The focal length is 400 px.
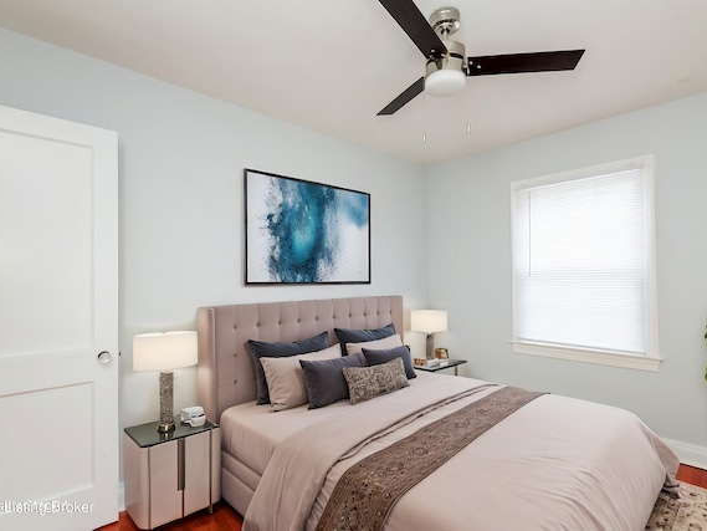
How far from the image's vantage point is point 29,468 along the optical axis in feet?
6.56

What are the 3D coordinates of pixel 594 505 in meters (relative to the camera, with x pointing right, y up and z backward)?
(0.94, -0.94, -1.55)

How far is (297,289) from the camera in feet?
11.1

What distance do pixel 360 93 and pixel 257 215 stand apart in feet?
3.89

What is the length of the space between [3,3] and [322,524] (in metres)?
2.82

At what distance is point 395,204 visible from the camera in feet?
14.1

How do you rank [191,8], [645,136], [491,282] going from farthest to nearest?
[491,282] > [645,136] > [191,8]

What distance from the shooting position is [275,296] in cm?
322

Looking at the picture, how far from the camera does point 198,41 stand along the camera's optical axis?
86.3 inches

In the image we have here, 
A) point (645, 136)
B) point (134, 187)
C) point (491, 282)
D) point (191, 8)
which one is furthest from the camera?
point (491, 282)

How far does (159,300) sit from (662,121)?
155 inches

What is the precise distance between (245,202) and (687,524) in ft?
11.1

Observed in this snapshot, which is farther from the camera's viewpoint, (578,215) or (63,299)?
(578,215)

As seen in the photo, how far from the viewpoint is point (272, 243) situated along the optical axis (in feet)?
10.4

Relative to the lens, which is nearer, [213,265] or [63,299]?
[63,299]

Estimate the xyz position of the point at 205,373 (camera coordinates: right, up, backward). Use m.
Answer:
(-0.99, -0.73, -2.65)

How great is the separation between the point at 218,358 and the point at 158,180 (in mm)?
1249

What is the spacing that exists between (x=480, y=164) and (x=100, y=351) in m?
3.72

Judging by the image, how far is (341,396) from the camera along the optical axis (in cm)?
264

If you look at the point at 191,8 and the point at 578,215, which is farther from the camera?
the point at 578,215

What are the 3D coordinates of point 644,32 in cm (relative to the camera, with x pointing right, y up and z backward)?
(156, 125, -213)

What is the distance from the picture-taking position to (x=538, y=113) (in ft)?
10.5

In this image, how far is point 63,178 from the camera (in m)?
2.16
